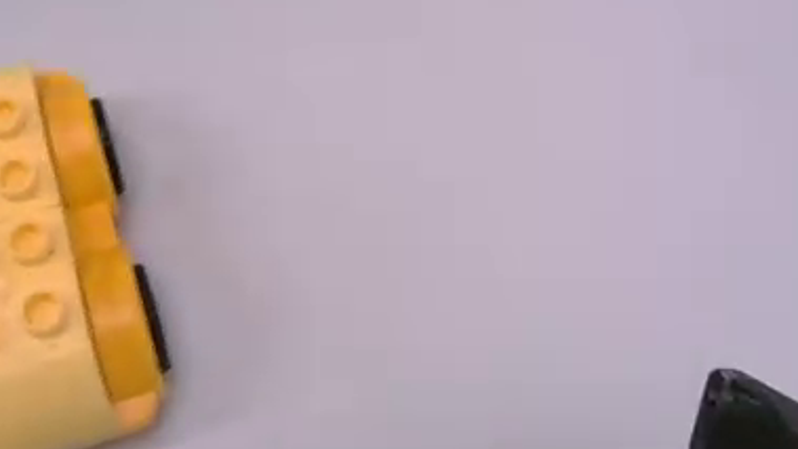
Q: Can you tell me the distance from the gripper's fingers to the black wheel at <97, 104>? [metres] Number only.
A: 0.14
